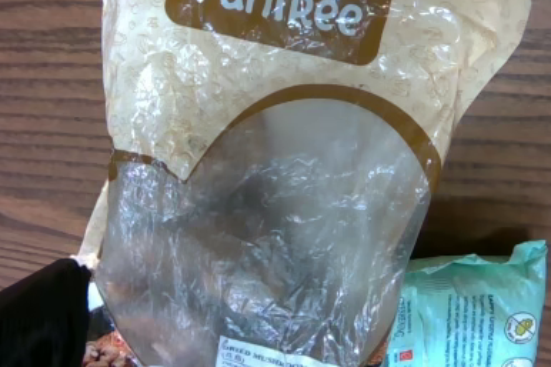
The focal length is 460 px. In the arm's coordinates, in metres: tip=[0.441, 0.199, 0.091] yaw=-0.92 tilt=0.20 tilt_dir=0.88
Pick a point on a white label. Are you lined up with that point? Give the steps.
White label: pixel (233, 352)
Spot straight below the gripper: (341, 186)
Offset right in the image: about -0.038 m
Offset up in the image: about -0.063 m
Image right, in the arm's axes = (cos(yaw), sin(yaw)) = (cos(-0.92), sin(-0.92)) = (0.606, -0.796)
Image up, in the arm's axes = (-sin(yaw), cos(yaw)) = (0.796, 0.606)
Move = offset right * image right + offset up * image up = -0.038 * (0.606, -0.796) + (-0.063) * (0.796, 0.606) = (-0.073, -0.008) m
Target = tip + move = (0.441, 0.199) + (-0.073, -0.008) = (0.368, 0.191) m
Length of the move = sqrt((-0.073)^2 + (-0.008)^2) = 0.073 m
Lined up (within 0.02 m)? 0.073 >= 0.02, so no
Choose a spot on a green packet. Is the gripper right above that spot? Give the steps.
Green packet: pixel (466, 330)
Spot straight below the gripper: (341, 186)
Offset right in the image: about 0.047 m
Offset up in the image: about -0.064 m
Image right, in the arm's axes = (cos(yaw), sin(yaw)) = (cos(-0.92), sin(-0.92)) = (0.606, -0.796)
Image up, in the arm's axes = (-sin(yaw), cos(yaw)) = (0.796, 0.606)
Move = offset right * image right + offset up * image up = 0.047 * (0.606, -0.796) + (-0.064) * (0.796, 0.606) = (-0.022, -0.076) m
Target = tip + move = (0.441, 0.199) + (-0.022, -0.076) = (0.419, 0.123) m
Length of the move = sqrt((-0.022)^2 + (-0.076)^2) = 0.079 m
Lined up (within 0.02 m)? 0.079 >= 0.02, so no
